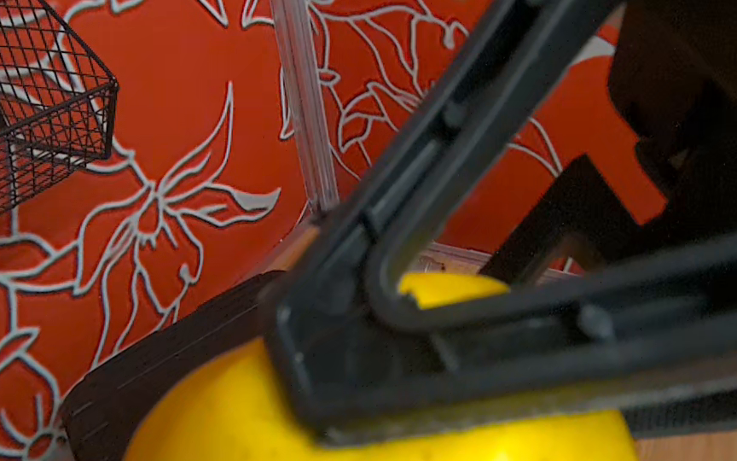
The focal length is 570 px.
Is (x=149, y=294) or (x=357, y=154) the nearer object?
(x=149, y=294)

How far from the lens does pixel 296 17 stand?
0.74 meters

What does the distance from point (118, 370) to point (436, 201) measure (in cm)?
52.9

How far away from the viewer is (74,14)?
0.52m

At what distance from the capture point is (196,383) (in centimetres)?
7.2

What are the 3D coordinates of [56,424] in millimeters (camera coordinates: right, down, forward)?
(-304, 177, 575)

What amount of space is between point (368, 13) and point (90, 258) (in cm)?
40.8

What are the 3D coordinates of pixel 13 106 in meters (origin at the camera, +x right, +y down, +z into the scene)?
(-0.294, -0.097, 0.484)

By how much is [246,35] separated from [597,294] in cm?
70.9

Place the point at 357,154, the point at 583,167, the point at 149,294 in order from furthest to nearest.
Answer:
the point at 357,154 → the point at 149,294 → the point at 583,167

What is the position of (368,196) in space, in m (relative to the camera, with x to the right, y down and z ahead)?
(0.000, -0.004, 0.068)

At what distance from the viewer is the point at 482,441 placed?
64 mm

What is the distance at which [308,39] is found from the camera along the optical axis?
76.0 centimetres

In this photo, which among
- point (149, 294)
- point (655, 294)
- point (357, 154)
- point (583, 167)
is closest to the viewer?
point (655, 294)

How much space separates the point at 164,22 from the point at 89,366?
1.113ft

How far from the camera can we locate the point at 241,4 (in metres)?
0.69

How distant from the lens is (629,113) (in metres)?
0.12

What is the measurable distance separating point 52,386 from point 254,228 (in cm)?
30.1

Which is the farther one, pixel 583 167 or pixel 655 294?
pixel 583 167

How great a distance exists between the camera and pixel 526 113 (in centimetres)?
7.0

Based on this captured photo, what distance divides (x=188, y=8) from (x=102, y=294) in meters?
0.30

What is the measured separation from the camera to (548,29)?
0.06 metres

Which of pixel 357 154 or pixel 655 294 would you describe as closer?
pixel 655 294
